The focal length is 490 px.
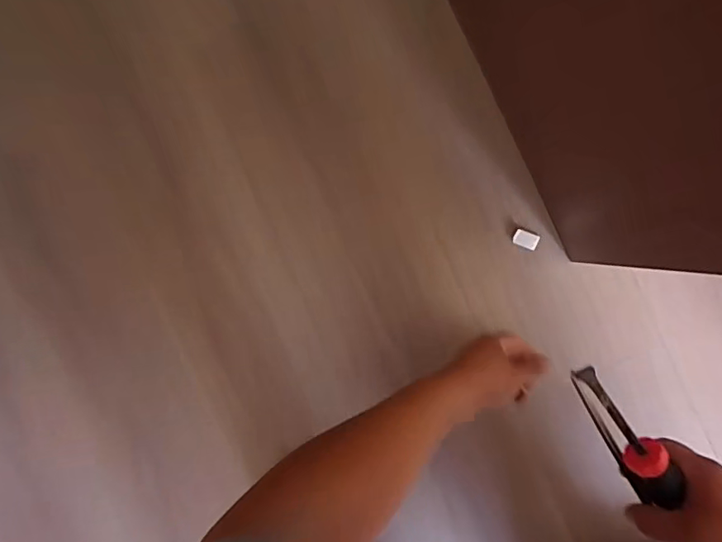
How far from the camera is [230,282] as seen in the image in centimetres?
69.2

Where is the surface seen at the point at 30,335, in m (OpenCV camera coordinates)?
(-0.473, 0.092, 0.704)

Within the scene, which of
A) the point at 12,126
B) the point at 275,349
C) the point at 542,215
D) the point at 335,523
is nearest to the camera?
the point at 335,523

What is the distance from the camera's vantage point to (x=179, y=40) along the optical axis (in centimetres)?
66.8

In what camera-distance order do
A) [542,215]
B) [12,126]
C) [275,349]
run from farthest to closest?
1. [12,126]
2. [275,349]
3. [542,215]

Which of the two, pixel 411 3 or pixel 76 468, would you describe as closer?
pixel 411 3

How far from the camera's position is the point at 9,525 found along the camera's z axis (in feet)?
2.42

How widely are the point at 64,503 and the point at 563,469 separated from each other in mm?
724

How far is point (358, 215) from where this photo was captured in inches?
26.09

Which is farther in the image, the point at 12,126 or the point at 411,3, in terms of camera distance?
the point at 12,126

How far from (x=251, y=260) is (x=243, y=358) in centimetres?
14.0

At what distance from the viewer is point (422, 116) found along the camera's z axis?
0.64 metres

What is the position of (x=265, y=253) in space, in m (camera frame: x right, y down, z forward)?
(-0.133, -0.025, 0.683)

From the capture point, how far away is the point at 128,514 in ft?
2.38

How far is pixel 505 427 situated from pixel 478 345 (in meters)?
0.17

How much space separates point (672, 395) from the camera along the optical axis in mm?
600

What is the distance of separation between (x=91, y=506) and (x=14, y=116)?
741 mm

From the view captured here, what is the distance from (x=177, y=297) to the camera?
27.72 inches

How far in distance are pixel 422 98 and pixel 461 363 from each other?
0.35 m

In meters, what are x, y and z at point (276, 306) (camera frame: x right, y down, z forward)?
(-0.118, 0.050, 0.685)

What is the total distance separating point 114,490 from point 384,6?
79.0 cm

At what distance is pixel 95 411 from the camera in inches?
28.61
